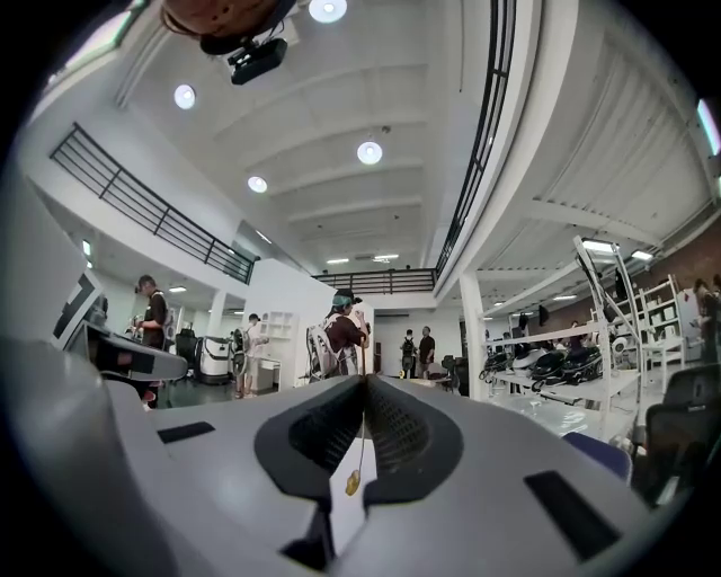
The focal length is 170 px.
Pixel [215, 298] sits 4.39 m from the camera.
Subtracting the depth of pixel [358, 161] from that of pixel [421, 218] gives 2.36 m.
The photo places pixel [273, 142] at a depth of 4.22 m.
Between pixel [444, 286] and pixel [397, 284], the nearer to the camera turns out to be pixel [444, 286].
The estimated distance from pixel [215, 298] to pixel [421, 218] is 8.86 m.
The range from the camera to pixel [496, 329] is 5.55 m.
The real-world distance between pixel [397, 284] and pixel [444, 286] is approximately 2.17 m.
